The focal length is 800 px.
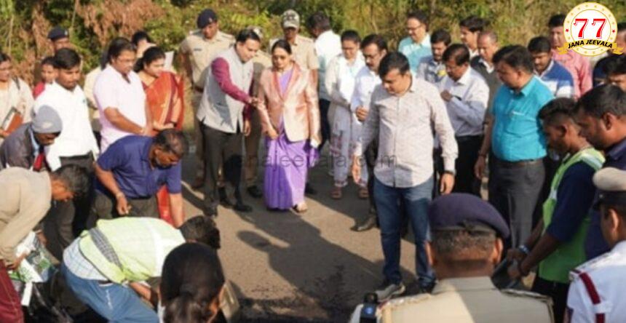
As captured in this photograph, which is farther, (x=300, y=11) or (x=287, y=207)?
(x=300, y=11)

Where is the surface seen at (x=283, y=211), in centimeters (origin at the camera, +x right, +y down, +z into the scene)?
(-29, 49, 796)

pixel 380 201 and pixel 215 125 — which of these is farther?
pixel 215 125

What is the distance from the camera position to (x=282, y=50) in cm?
748

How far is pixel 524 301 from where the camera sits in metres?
2.49

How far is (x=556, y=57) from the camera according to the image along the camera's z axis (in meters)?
7.55

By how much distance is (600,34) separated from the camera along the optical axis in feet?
30.3

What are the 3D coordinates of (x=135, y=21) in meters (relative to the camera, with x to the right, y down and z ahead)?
(-2.66, -2.10, 12.08)

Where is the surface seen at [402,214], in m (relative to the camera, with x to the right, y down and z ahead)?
(0.69, 0.41, 6.18)

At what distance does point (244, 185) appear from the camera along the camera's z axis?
877 cm

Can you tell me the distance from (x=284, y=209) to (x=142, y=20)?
5582 mm

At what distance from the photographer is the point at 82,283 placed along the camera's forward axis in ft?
14.6

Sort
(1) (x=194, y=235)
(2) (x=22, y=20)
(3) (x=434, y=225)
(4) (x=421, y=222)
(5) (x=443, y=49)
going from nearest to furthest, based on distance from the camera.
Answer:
(3) (x=434, y=225) → (1) (x=194, y=235) → (4) (x=421, y=222) → (5) (x=443, y=49) → (2) (x=22, y=20)

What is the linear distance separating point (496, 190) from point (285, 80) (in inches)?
102

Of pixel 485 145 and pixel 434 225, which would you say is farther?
pixel 485 145

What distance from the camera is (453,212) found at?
2.70 meters

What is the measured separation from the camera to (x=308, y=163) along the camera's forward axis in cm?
795

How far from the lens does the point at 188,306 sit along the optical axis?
303 centimetres

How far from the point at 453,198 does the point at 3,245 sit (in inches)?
111

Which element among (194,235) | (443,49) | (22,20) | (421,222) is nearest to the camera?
(194,235)

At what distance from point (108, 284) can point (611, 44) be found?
6.16 meters

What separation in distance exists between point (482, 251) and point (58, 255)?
4.92 m

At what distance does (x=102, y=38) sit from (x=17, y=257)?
7.72m
